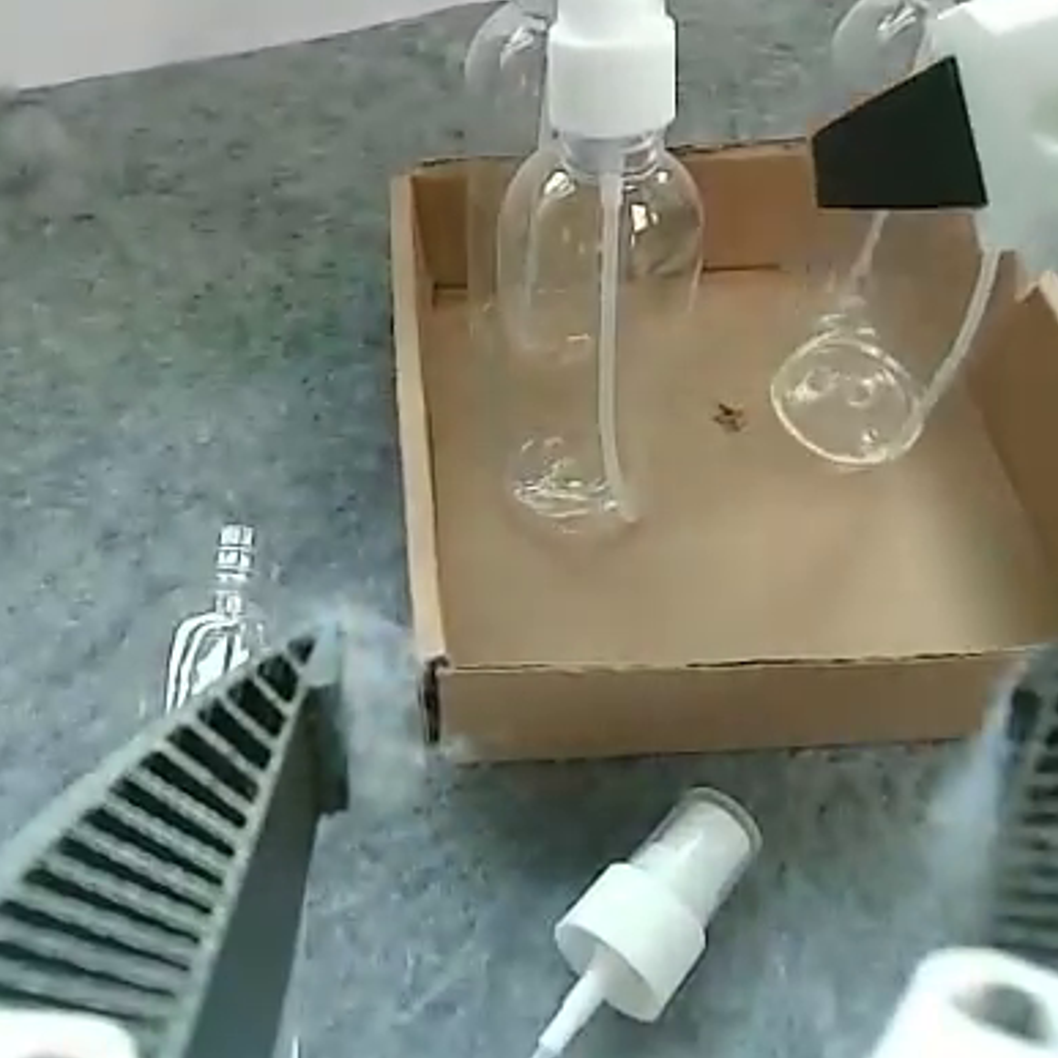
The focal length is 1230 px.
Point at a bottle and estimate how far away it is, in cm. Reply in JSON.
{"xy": [605, 220], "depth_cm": 23.6}
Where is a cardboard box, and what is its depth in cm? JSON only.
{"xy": [799, 602], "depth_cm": 28.2}
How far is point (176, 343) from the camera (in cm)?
34.8
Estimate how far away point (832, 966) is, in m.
0.23
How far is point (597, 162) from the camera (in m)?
0.23
